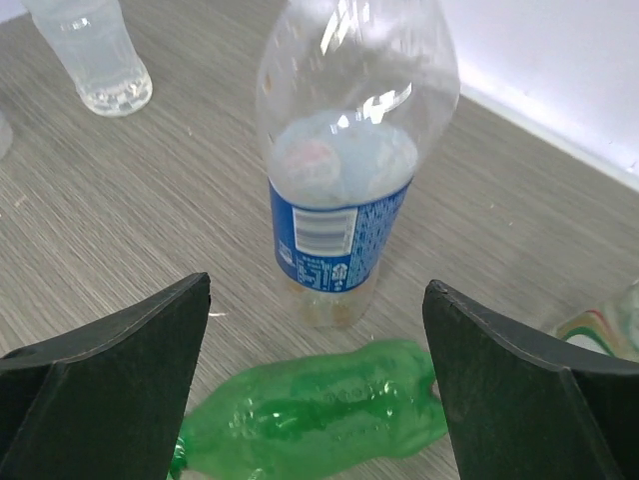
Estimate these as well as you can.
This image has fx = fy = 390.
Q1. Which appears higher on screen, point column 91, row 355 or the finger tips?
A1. The finger tips.

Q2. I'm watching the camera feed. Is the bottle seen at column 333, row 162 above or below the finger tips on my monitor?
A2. Above.

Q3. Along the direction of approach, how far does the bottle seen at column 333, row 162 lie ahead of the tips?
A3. Approximately 2.6 cm.

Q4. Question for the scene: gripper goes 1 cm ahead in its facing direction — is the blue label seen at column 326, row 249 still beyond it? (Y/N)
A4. Y.

